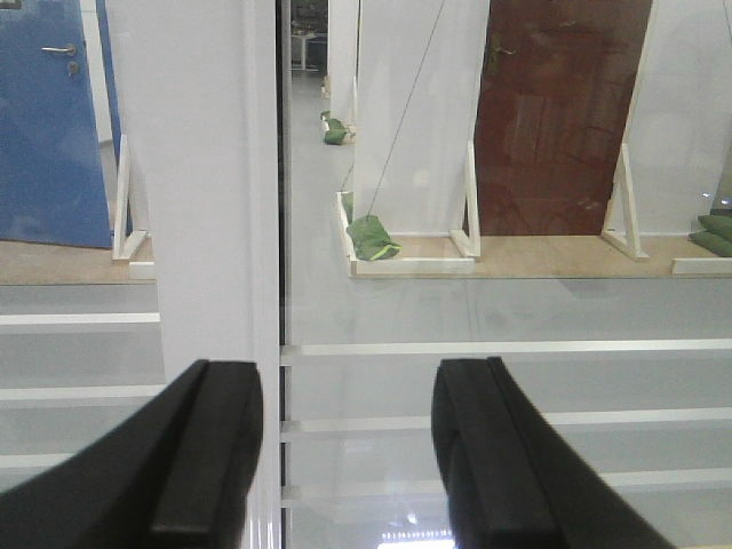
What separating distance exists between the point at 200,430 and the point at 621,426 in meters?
0.440

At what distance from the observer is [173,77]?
0.320 m

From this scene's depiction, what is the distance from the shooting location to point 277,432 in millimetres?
414

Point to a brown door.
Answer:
(562, 104)

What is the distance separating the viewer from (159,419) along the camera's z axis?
0.088 metres

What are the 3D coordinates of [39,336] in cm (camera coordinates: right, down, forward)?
(-22.0, 6.0, 40.3)

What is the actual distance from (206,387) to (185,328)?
281mm

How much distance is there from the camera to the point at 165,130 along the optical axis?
0.333 metres

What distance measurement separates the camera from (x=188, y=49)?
1.023 ft

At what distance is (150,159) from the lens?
342 mm

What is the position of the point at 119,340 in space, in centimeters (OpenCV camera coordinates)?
(-17.0, 6.5, 41.8)

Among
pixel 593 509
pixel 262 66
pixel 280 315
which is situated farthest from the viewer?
pixel 280 315

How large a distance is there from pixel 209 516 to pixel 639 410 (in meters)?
0.448

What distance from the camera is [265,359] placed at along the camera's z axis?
401 mm

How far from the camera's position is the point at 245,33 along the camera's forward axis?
1.011ft

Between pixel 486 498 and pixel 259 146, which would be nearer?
pixel 486 498

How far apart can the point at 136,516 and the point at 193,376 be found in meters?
0.032

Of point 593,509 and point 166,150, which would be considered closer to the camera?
point 593,509

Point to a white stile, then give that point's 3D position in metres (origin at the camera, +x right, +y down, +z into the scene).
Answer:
(205,172), at (-0.088, -0.048, 0.343)

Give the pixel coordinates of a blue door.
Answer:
(46,113)
